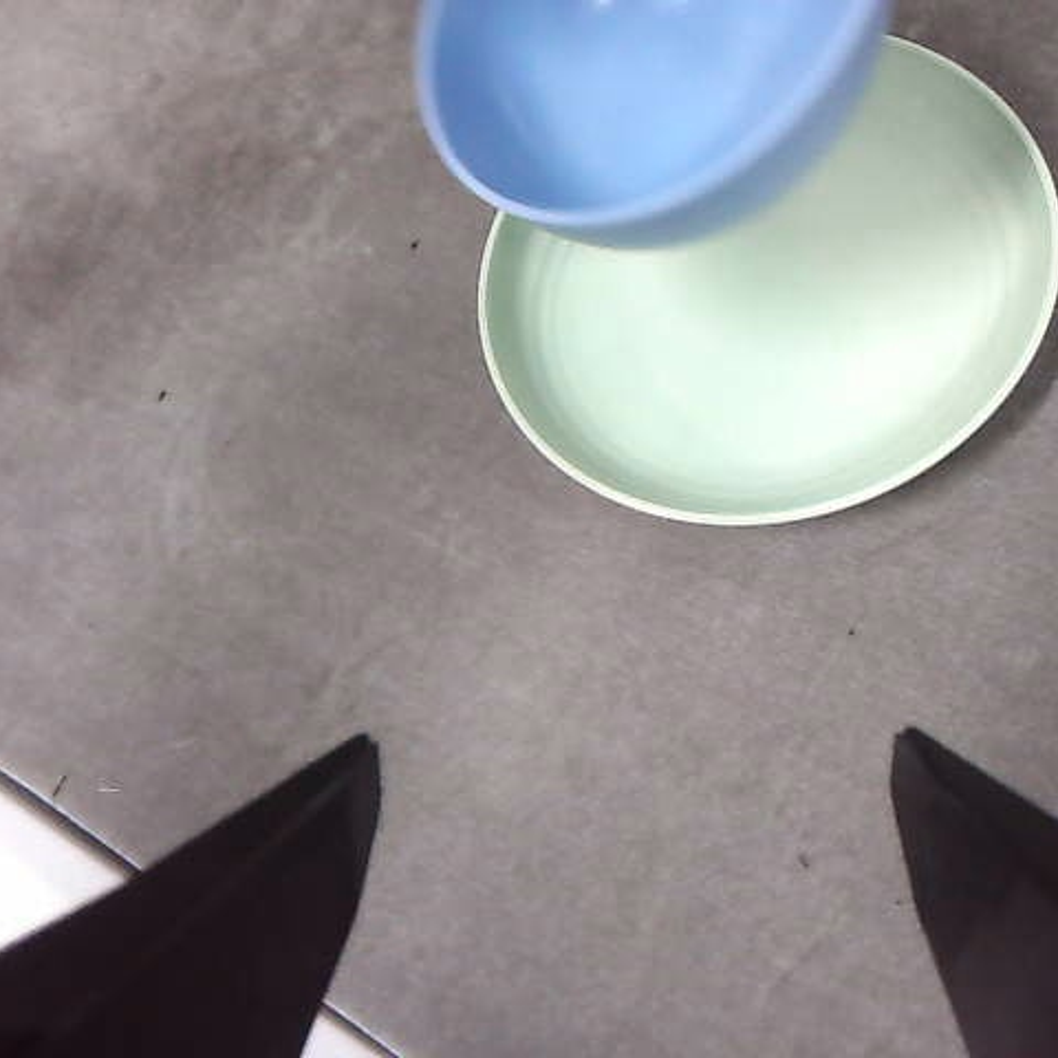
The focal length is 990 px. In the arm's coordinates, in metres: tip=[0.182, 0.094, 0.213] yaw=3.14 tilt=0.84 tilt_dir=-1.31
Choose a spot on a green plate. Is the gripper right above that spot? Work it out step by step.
Green plate: at (776, 369)
Going straight down, the gripper lands at: (812, 891)
Error right in the picture ≈ 0.001 m
Error up in the picture ≈ 0.173 m
Picture right, in the arm's axes = (cos(yaw), sin(yaw)) = (cos(3.14), sin(3.14)) = (-1.000, 0.002)
Picture up, in the arm's axes = (-sin(yaw), cos(yaw)) = (-0.002, -1.000)
Move = error right × picture right + error up × picture up = 0.001 × (-1.000, 0.002) + 0.173 × (-0.002, -1.000) = (-0.001, -0.173) m
New position = tip + move = (0.182, 0.094) + (-0.001, -0.173) = (0.181, -0.079) m
Length of the move = √((-0.001)² + (-0.173)²) = 0.173 m
Lined up (within 0.02 m)? 0.173 ≥ 0.02, so no
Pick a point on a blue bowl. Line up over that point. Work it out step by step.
Blue bowl: at (620, 122)
Going straight down, the gripper lands at: (812, 891)
Error right in the picture ≈ -0.035 m
Error up in the picture ≈ 0.222 m
Picture right, in the arm's axes = (cos(yaw), sin(yaw)) = (cos(3.14), sin(3.14)) = (-1.000, 0.002)
Picture up, in the arm's axes = (-sin(yaw), cos(yaw)) = (-0.002, -1.000)
Move = error right × picture right + error up × picture up = -0.035 × (-1.000, 0.002) + 0.222 × (-0.002, -1.000) = (0.035, -0.222) m
New position = tip + move = (0.182, 0.094) + (0.035, -0.222) = (0.217, -0.128) m
Length of the move = √(0.035² + (-0.222)²) = 0.225 m
Lined up already (within 0.02 m)? 0.225 ≥ 0.02, so no
